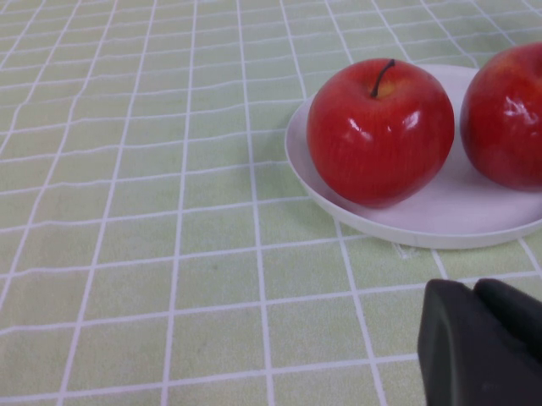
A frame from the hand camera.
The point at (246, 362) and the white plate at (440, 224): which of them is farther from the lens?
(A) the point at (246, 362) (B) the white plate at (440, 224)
(B)
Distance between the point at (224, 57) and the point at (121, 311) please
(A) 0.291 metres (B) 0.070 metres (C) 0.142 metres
(A)
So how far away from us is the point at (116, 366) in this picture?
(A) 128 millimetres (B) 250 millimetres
(B)
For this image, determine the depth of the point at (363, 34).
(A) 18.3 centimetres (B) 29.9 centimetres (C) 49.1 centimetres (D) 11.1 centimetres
(C)
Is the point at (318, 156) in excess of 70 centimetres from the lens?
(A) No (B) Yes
(A)
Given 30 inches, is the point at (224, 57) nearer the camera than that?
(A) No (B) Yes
(B)
